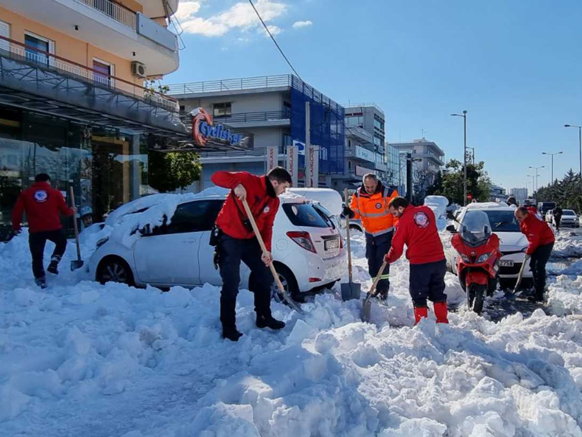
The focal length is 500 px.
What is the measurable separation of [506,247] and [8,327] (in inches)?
308

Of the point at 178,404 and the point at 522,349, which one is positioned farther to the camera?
the point at 522,349

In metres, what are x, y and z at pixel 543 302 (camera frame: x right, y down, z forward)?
(3.90, 1.30, 7.61)

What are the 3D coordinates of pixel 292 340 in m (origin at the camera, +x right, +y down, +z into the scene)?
(0.01, 1.08, 4.40)

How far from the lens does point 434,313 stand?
5584 millimetres

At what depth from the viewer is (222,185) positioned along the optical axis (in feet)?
15.4

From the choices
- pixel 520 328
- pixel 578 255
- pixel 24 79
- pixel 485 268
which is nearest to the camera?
pixel 520 328

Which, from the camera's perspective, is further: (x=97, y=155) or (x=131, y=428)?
(x=97, y=155)

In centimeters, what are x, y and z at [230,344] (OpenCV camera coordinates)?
(-56, 115, 455)

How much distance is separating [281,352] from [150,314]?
1878 mm

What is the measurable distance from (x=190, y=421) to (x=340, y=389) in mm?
1005

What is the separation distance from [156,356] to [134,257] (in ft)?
10.8

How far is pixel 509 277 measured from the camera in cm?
881

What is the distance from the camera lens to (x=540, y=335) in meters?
4.84

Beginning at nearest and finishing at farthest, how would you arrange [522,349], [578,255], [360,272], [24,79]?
1. [522,349]
2. [360,272]
3. [24,79]
4. [578,255]

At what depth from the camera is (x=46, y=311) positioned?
5.37 m

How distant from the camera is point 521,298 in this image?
792cm

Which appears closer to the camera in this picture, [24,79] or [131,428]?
[131,428]

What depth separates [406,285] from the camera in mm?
8275

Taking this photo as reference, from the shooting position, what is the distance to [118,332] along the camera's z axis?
183 inches

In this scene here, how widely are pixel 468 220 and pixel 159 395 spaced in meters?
4.78

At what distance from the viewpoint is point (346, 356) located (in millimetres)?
3972

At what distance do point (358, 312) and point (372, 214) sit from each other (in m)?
1.71
